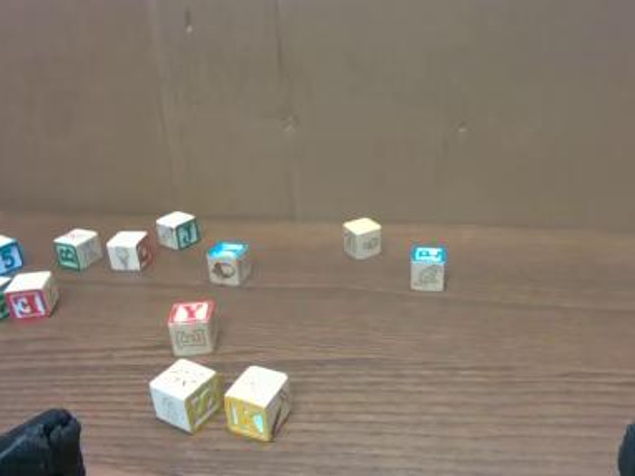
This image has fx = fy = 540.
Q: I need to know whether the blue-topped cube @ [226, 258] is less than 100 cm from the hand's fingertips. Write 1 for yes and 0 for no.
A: 1
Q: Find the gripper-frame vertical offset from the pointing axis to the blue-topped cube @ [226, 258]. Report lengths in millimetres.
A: 150 mm down
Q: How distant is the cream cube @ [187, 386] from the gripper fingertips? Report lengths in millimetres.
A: approximately 270 mm
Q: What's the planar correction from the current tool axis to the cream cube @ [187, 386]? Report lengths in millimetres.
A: 112 mm left, 150 mm down
